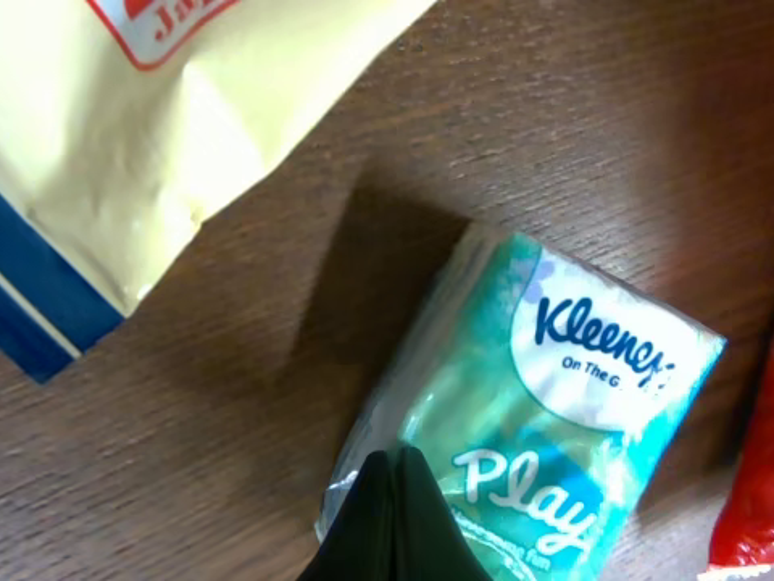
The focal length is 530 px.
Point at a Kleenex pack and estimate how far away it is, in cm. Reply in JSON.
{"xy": [542, 381], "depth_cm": 9.0}
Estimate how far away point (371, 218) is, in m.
0.101
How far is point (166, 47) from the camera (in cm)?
6.2
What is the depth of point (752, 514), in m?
0.134
